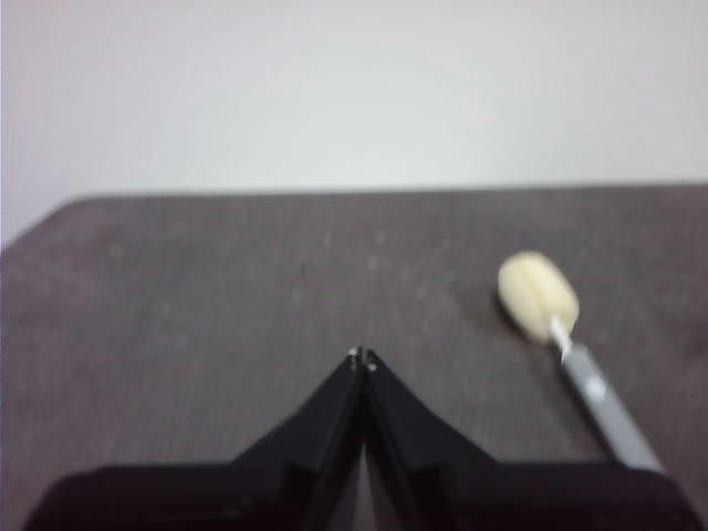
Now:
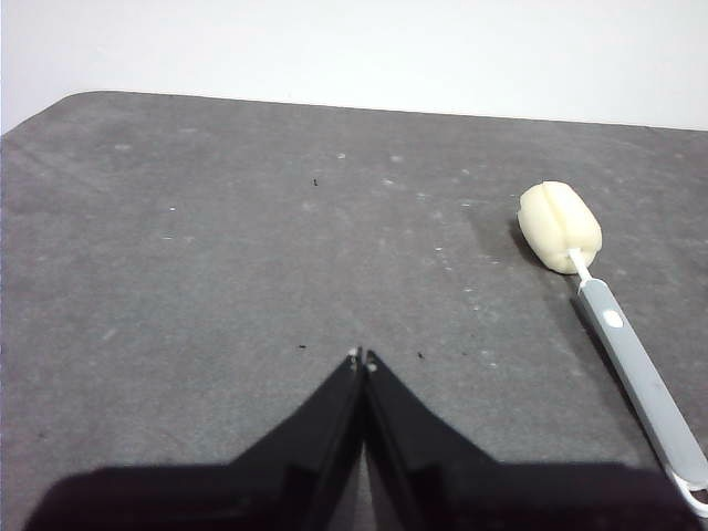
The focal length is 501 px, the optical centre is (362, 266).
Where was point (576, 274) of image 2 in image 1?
[558, 344]
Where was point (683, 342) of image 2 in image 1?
[667, 403]
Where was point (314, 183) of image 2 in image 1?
[302, 270]
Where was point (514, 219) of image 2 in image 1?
[495, 291]
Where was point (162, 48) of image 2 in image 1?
[153, 153]
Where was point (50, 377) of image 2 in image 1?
hidden
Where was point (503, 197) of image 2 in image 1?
[484, 269]
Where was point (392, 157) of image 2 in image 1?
[375, 238]
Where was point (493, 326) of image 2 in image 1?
[482, 403]
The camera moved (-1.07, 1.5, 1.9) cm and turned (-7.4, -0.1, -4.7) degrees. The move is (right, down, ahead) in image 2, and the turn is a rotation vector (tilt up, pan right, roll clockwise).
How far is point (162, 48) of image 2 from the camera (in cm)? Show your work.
Match in image 1: (153, 153)
Lens distortion: small
Without the rotation = (153, 153) rotated by (7.4, 0.1, 4.7) degrees = (159, 65)
Disparity in y = 65 - 48 = 17 px
Pixels from centre = 65 - 266 = -201 px
Depth = (focal length * move down - pixels from centre * move ahead) / disparity = (501 * 1.5 - (-201) * 1.9) / 17 = (751.5 - (-381.9)) / 17 = 1133.4 / 17 = 66.7 cm
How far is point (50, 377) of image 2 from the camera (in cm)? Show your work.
Match in image 1: hidden, so can't triangulate
Depth by eye ≈ 26.9 cm
